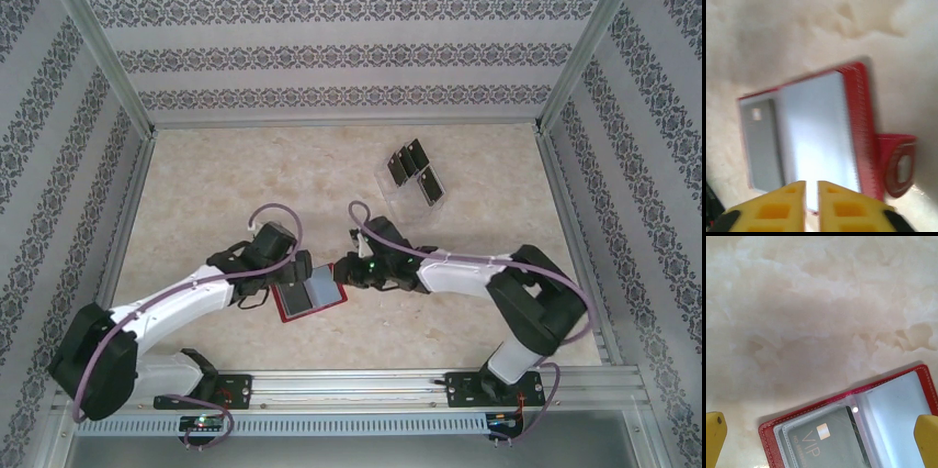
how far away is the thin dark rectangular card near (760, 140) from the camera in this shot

17.7 centimetres from the camera.

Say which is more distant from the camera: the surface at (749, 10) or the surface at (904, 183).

It's the surface at (749, 10).

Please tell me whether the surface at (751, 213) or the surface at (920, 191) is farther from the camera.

It's the surface at (920, 191).

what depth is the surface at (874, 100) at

That's 10.8 centimetres.

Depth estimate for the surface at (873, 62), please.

It's 10.6 centimetres away.

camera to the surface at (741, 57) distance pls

Maybe 20.5 centimetres.

